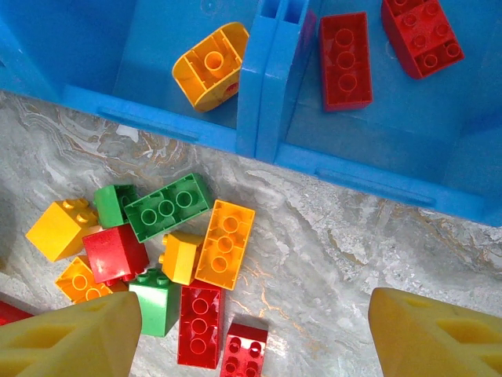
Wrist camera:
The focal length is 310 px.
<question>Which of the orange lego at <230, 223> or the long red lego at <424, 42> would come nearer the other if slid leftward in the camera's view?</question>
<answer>the long red lego</answer>
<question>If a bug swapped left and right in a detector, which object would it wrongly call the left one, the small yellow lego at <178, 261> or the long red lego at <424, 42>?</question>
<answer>the long red lego</answer>
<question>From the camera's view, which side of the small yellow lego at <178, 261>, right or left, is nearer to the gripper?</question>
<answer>right</answer>
